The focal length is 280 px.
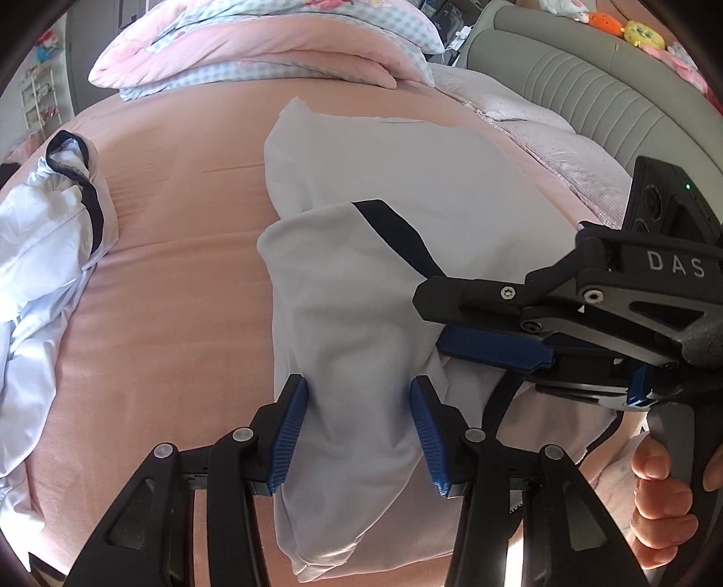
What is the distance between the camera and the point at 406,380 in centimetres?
11.6

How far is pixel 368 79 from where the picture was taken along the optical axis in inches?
20.38

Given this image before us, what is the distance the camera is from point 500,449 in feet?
0.210

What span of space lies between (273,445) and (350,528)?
5.4 cm

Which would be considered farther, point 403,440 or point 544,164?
point 544,164

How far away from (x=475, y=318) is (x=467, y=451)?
0.152 feet

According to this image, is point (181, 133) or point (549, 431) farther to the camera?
point (181, 133)

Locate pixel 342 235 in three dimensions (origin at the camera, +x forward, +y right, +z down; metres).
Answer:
(0.137, -0.008, -0.037)

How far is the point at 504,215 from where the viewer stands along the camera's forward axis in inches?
7.62

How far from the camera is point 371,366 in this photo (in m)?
0.114

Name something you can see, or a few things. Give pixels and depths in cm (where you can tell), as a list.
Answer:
- pink bed sheet (181, 271): 16.3 cm
- crumpled white garment (45, 226)

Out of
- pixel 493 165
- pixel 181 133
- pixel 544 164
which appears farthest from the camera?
pixel 544 164

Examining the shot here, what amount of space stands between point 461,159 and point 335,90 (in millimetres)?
404

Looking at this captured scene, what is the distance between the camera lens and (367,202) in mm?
146

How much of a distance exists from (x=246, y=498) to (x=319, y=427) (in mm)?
56

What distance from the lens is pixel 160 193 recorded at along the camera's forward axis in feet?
0.690

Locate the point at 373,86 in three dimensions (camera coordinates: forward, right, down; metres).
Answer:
(0.531, 0.040, -0.559)

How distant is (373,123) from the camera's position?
0.342 meters
